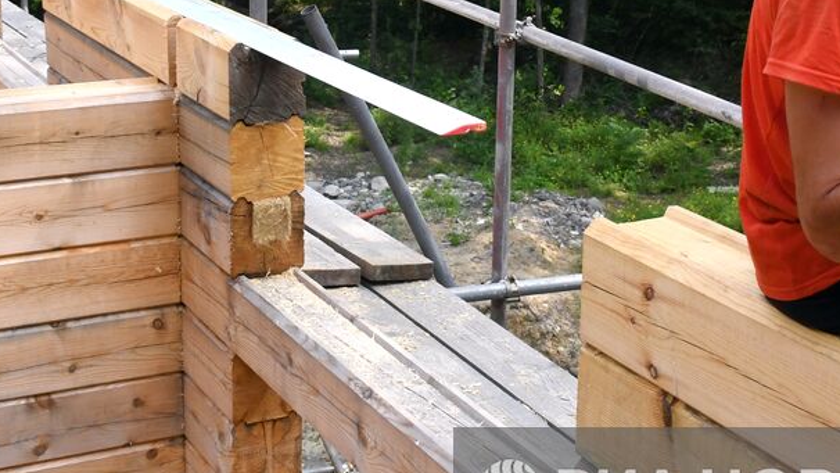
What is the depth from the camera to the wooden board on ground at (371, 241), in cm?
368.8
